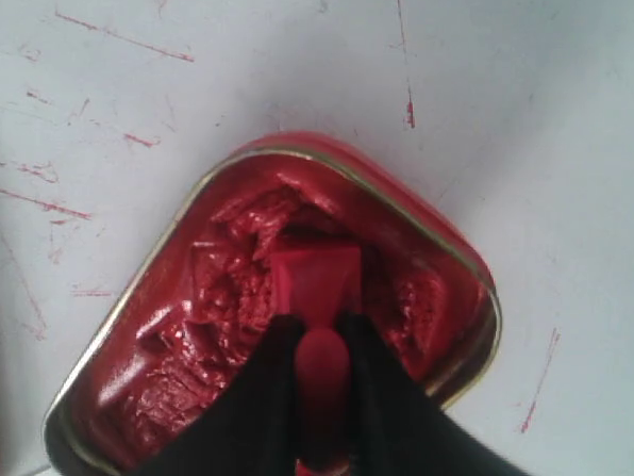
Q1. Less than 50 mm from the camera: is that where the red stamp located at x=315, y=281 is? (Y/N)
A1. N

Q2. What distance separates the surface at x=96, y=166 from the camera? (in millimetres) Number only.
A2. 160

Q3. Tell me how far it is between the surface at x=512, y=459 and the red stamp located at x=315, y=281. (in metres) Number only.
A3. 0.135

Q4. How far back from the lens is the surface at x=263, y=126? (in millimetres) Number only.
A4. 161

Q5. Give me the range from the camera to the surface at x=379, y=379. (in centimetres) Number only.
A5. 8.9

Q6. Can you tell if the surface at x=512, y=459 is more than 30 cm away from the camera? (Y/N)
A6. N

